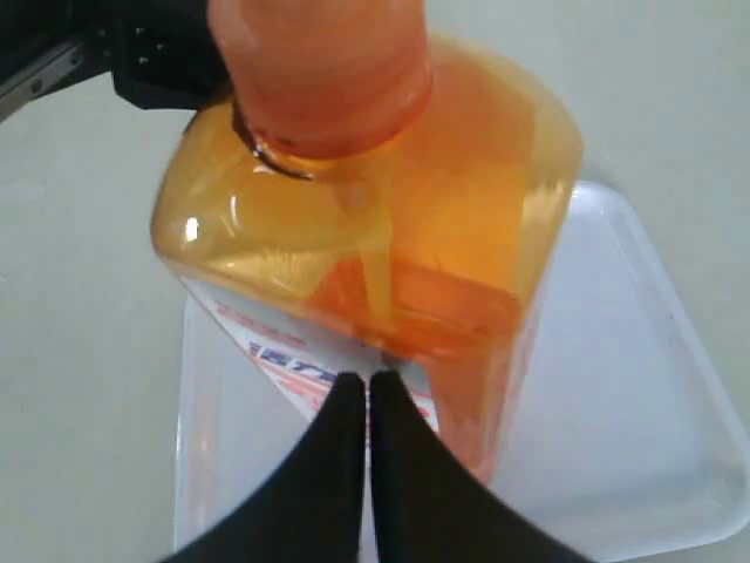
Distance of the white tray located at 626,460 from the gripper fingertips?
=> 16.7 centimetres
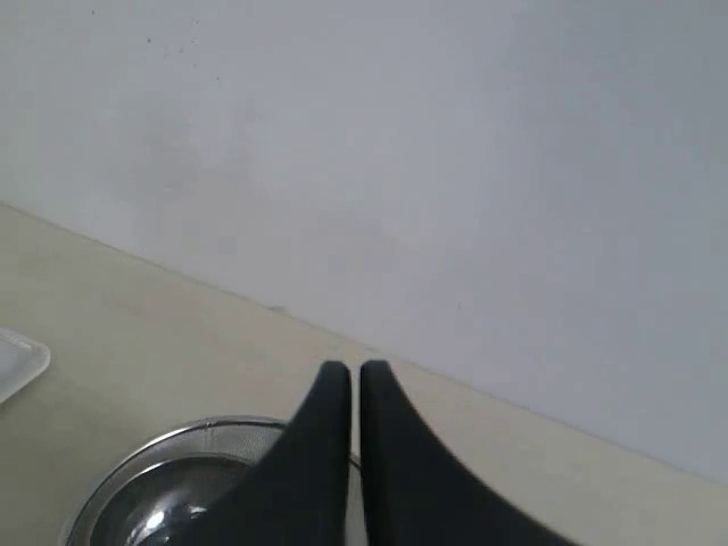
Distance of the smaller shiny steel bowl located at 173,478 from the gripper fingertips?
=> 28.8 centimetres
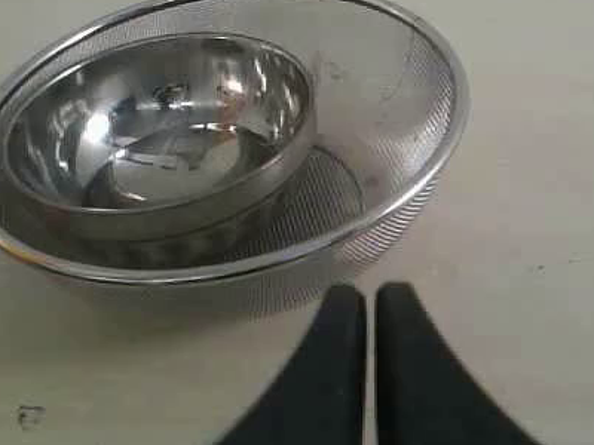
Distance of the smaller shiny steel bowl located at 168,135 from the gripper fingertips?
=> 23.7 centimetres
